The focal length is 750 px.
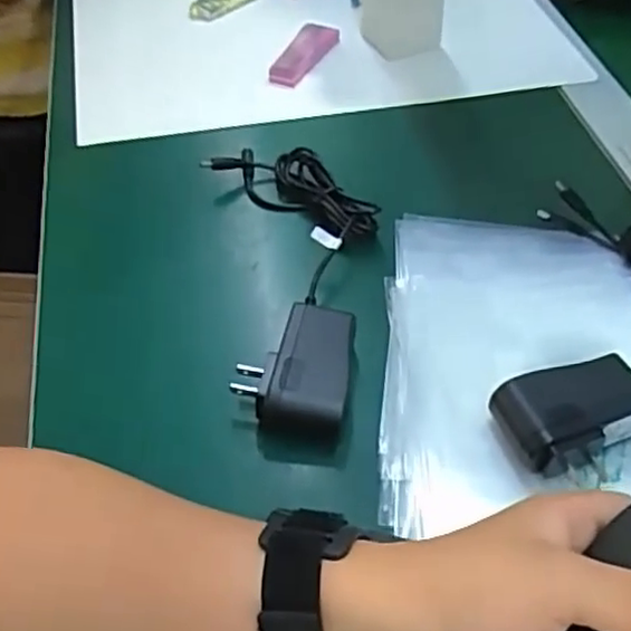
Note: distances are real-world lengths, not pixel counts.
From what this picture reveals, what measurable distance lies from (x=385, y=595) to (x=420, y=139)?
1.388ft

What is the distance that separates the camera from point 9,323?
86.0 cm

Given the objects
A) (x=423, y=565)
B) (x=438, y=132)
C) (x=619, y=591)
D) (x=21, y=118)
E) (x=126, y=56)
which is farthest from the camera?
(x=21, y=118)

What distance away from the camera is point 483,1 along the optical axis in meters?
0.699

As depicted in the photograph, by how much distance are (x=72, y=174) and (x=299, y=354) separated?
27.5 centimetres

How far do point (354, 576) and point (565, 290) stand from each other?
253 millimetres

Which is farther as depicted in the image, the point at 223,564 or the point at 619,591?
the point at 223,564

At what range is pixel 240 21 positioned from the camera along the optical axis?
0.666 metres

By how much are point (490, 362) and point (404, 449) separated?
0.238 feet

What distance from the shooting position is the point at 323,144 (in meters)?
0.587

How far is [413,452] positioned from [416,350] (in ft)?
0.215

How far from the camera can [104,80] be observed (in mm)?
705

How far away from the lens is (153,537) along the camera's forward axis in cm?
29.9

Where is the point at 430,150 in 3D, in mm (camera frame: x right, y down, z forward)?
(93, -134, 605)

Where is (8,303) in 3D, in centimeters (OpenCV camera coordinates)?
(-34.4, -1.4, 85.2)

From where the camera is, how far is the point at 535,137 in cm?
60.9

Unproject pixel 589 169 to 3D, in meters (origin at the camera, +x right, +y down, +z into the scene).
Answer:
(0.230, -0.123, 0.624)

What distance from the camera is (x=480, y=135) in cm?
60.4

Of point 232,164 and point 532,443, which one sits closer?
point 532,443

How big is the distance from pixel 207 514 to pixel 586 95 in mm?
476

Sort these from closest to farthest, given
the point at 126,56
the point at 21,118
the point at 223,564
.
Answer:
the point at 223,564, the point at 126,56, the point at 21,118

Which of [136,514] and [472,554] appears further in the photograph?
[136,514]

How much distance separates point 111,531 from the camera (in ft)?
0.991
